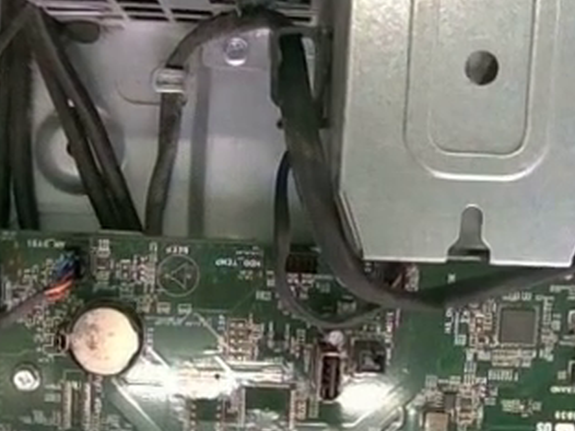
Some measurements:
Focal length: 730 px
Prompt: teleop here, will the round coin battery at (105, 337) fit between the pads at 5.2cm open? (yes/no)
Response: Yes

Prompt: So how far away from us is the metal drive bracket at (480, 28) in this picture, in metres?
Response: 0.131m

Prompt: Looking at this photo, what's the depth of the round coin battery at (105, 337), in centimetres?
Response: 21.2cm

